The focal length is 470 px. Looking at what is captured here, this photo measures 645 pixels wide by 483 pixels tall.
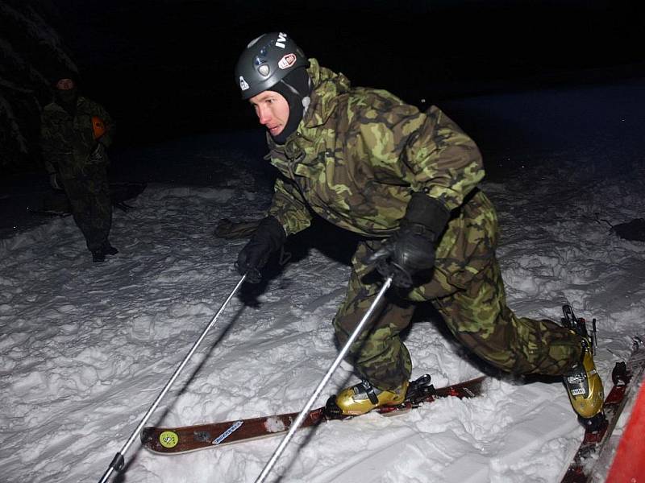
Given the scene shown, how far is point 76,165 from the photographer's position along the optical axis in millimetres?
6332

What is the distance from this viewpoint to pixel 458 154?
7.61 feet

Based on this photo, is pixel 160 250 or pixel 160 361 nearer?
pixel 160 361

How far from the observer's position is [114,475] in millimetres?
3121

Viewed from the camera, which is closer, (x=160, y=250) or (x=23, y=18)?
(x=160, y=250)

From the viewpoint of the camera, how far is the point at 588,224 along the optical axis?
6.37 metres

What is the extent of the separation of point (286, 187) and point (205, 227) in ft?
14.4

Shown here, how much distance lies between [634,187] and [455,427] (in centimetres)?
644

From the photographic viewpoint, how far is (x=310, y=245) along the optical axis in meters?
6.65

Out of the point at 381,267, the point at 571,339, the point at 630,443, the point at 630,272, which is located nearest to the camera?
the point at 630,443

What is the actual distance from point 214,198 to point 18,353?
4763 millimetres

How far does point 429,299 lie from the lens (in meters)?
2.83

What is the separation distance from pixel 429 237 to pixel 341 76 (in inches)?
45.6

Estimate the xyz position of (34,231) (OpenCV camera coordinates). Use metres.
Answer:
(-4.52, -0.16, 7.39)

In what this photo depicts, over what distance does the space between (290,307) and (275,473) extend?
2.17 meters

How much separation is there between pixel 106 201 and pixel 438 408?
5.40m

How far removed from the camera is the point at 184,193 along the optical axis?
29.4ft

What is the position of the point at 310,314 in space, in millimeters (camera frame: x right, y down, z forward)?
(-129, 751, 4844)

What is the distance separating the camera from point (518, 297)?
4.77 m

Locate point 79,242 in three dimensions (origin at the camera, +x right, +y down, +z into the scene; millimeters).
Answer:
(-3683, 18, 7133)

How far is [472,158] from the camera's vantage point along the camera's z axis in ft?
7.65

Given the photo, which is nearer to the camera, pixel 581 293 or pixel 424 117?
pixel 424 117

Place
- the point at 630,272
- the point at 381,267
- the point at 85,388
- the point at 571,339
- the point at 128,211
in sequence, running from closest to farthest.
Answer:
the point at 381,267
the point at 571,339
the point at 85,388
the point at 630,272
the point at 128,211
